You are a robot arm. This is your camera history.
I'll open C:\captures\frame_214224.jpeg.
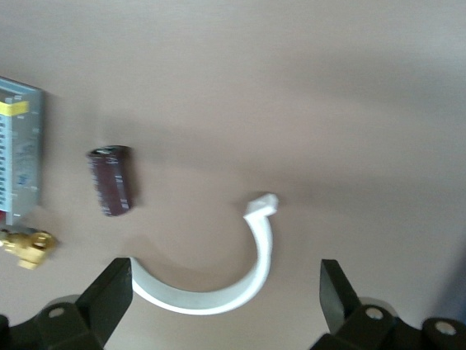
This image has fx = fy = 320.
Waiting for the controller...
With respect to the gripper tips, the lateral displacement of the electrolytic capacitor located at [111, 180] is 11.2 cm left.
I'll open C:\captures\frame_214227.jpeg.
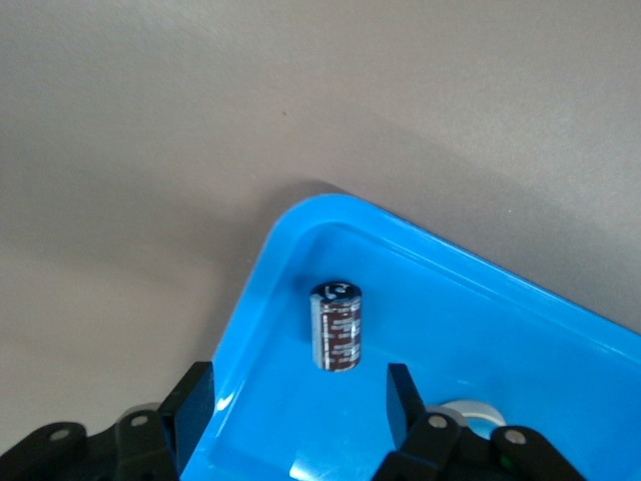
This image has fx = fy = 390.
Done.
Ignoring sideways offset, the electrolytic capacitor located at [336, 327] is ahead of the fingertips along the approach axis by 5.4 cm.
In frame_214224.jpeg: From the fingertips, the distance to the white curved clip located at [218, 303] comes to 19.5 cm.
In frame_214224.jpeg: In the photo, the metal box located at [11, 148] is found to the left of the gripper.
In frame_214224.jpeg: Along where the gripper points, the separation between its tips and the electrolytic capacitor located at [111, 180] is 12.8 cm.
